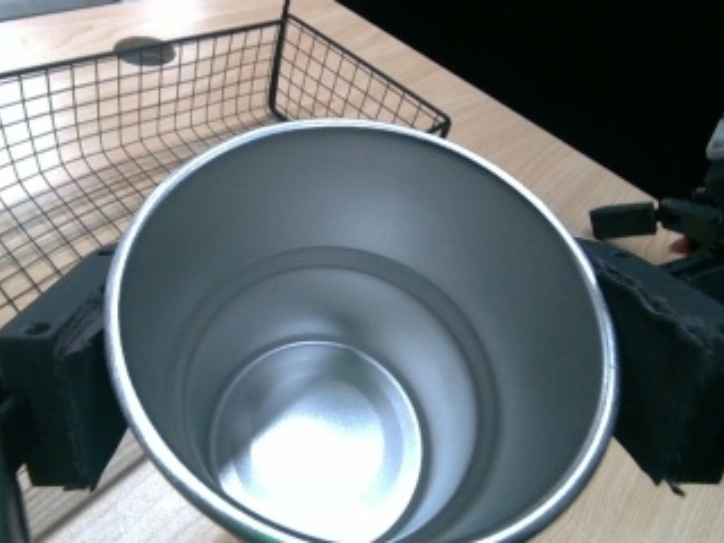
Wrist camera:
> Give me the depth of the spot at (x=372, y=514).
0.103 m
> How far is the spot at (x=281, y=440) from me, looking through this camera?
0.107 m
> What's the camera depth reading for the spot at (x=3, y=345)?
0.061 m
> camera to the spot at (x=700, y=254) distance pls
0.284 m
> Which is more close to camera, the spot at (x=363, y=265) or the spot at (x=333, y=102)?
The spot at (x=363, y=265)
